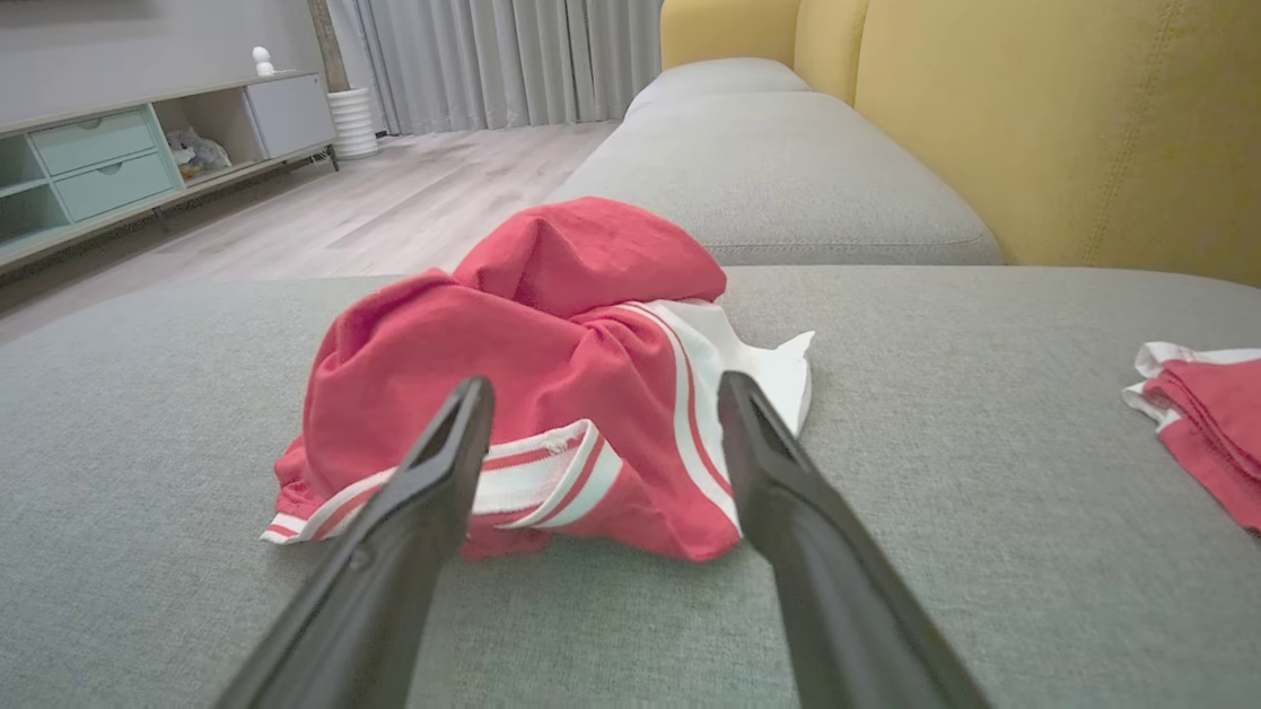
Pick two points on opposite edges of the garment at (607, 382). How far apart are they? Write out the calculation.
Actual size ≈ 20.6 cm
Edge pixels: (313, 361), (810, 398)
Size in the image = √((810 − 313)² + (398 − 361)²) = 498 px
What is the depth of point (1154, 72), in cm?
43.2
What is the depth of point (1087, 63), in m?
0.487
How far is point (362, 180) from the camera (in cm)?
266.0
